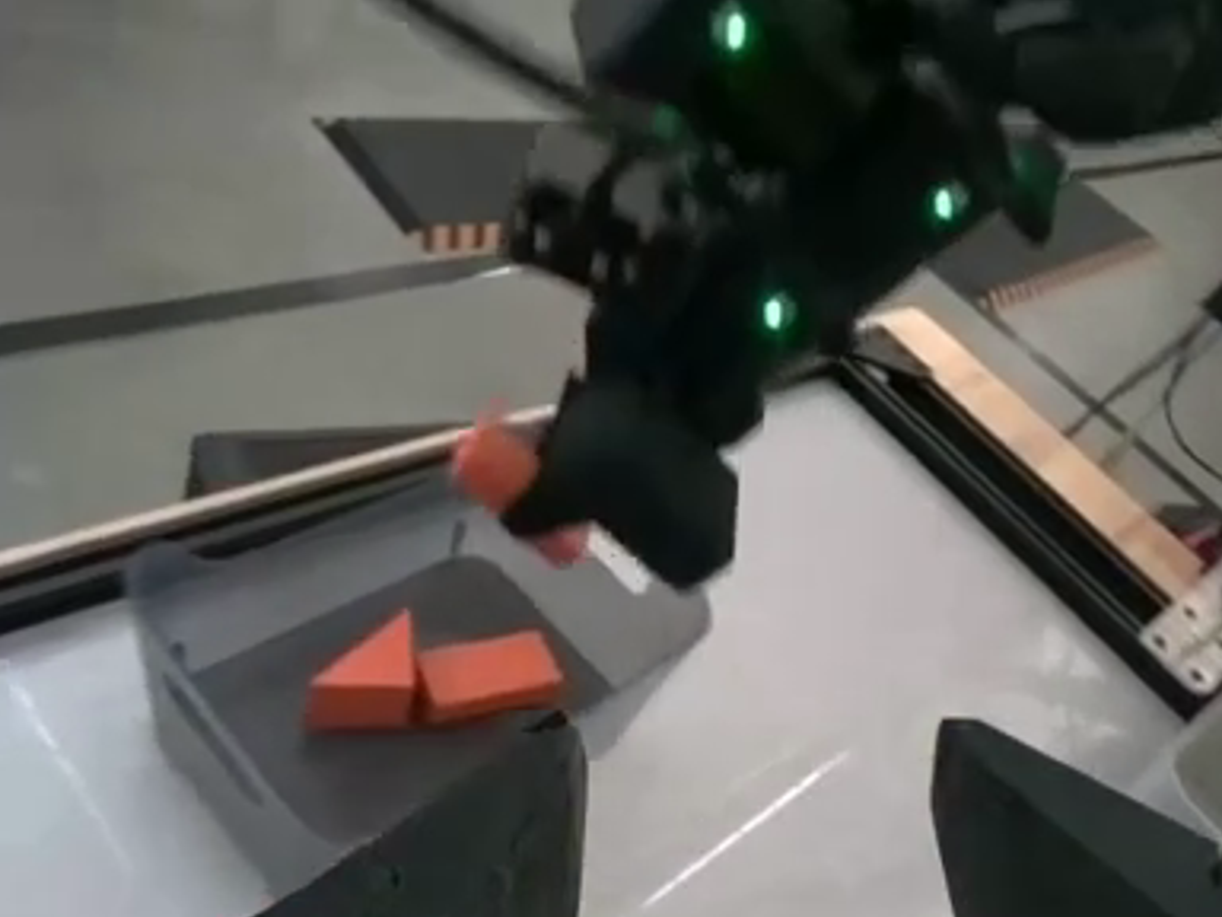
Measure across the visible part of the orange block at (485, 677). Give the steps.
Real size ≈ 5.9 cm
Opposite edges: (423, 688), (554, 666)
Size in the image = √((554 - 423)² + (688 - 666)²) = 133 px
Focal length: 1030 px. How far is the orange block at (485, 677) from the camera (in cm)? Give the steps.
Depth = focal length · real size / size in the image = 1030 · 5.9 / 133 = 45.7 cm
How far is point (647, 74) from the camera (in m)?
0.266
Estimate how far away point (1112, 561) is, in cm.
70.9
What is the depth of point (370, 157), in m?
2.282
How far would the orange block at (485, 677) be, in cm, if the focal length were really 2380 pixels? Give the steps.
Depth = focal length · real size / size in the image = 2380 · 5.9 / 133 = 105.6 cm
